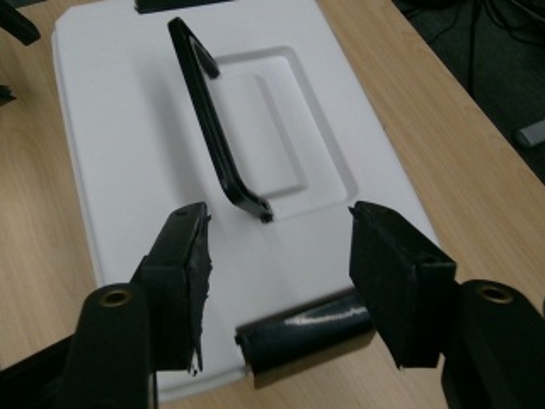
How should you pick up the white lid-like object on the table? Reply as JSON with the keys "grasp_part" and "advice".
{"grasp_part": "black handle", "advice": "Close your jaws around the raised bar of the handle, then lift slowly and keep it level."}

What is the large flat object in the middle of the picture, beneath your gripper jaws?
A white plastic lid

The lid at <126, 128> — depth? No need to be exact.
0.21 meters.

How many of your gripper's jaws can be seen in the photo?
Two

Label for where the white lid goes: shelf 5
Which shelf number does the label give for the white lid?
Shelf 5

